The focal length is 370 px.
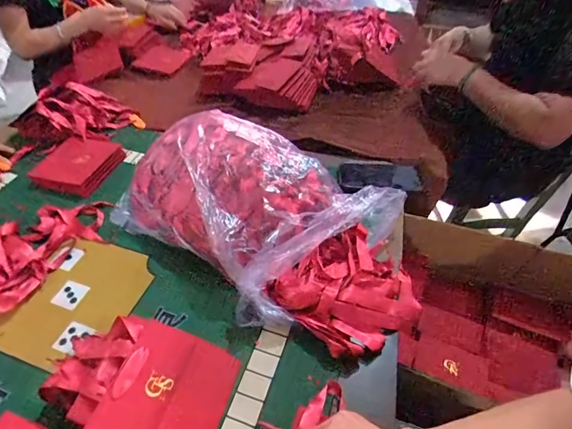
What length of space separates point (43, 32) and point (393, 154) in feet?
3.511

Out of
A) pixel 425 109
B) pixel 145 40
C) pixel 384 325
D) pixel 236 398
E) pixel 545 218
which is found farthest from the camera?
pixel 545 218

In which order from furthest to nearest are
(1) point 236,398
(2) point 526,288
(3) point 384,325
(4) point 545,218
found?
(4) point 545,218 → (2) point 526,288 → (3) point 384,325 → (1) point 236,398

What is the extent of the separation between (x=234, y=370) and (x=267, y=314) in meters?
0.085

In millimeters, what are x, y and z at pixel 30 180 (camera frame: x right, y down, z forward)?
(-523, -69, 757)

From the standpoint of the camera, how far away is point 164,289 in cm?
61.2

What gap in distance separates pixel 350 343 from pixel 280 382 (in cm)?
10.9

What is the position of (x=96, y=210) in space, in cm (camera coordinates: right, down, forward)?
(-35.4, -0.8, 69.0)

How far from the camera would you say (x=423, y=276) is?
86.7 cm

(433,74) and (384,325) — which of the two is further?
(433,74)

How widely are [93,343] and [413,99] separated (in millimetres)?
878

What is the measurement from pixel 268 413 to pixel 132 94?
97.6 cm

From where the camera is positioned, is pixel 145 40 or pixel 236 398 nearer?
pixel 236 398

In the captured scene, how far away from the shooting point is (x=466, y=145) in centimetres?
99.5

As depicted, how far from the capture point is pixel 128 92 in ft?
3.612

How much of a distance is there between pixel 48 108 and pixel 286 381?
2.455ft

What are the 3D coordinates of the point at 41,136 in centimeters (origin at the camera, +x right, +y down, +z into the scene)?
(-53.4, -17.0, 80.6)

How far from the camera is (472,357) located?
0.773m

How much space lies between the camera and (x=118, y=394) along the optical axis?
43.2 cm

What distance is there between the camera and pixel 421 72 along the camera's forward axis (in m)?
0.888

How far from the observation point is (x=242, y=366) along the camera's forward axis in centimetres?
50.9

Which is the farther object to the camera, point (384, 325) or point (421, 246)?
point (421, 246)

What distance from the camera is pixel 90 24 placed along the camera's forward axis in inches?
42.39
